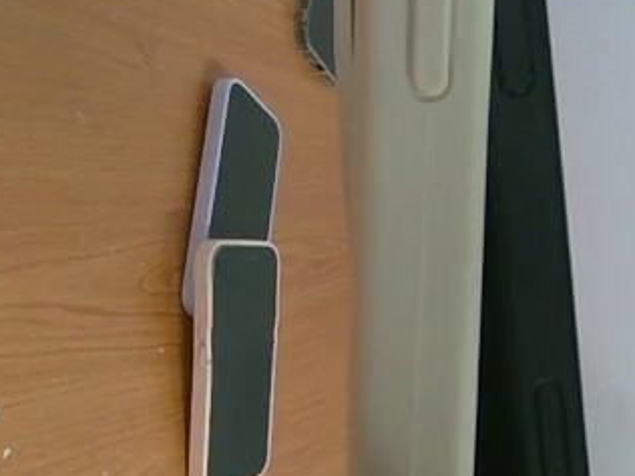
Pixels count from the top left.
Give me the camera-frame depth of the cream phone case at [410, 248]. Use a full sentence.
Measured from the camera, the cream phone case at [410, 248] is 6.9 centimeters away.
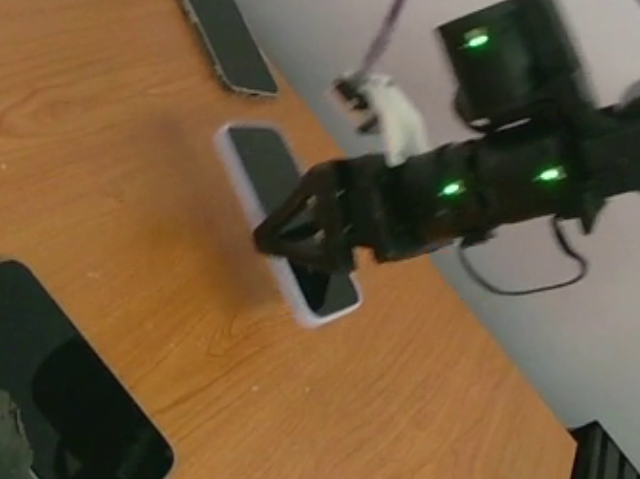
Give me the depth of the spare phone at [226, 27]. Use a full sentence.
Measured from the camera, the spare phone at [226, 27] is 71.5 centimeters away.
